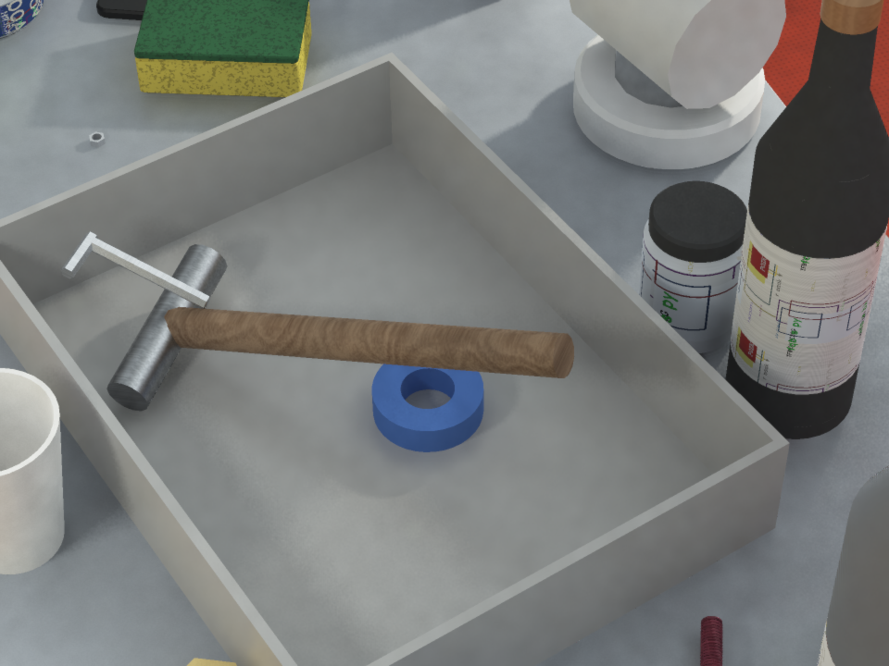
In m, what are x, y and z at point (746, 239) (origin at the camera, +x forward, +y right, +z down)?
(1.147, 0.167, -0.052)

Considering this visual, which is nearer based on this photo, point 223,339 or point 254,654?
point 254,654

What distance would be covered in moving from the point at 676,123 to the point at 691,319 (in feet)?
0.584

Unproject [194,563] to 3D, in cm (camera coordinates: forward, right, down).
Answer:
(109.6, -13.2, 12.2)

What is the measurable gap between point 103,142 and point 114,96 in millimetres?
50

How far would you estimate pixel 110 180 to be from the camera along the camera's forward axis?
1270mm

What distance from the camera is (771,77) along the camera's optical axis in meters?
2.871

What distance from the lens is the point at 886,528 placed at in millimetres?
860

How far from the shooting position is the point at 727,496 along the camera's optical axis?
3.668ft

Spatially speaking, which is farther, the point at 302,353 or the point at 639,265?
the point at 639,265

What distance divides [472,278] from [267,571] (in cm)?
25.5

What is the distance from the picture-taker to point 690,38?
1296 millimetres

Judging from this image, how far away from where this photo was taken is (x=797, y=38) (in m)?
2.927

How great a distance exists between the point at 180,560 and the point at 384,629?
0.117 m

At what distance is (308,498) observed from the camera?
3.906 ft

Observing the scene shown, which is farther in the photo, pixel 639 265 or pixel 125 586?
pixel 639 265

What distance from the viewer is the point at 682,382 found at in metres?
1.183
